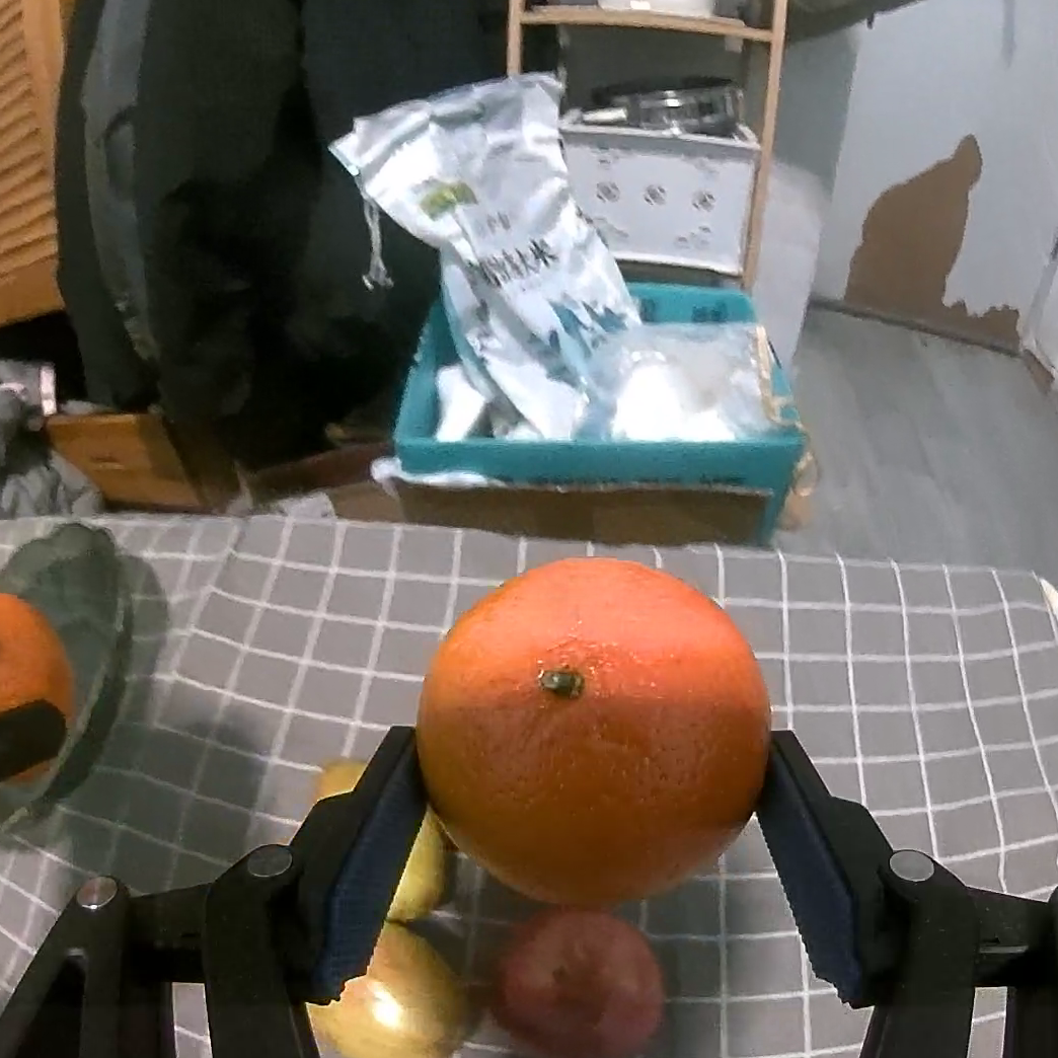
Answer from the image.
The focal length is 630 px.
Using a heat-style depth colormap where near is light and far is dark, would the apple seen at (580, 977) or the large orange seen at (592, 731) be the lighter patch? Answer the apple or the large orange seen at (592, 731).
The large orange
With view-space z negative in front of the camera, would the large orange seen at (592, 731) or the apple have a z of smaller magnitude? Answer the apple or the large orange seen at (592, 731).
The large orange
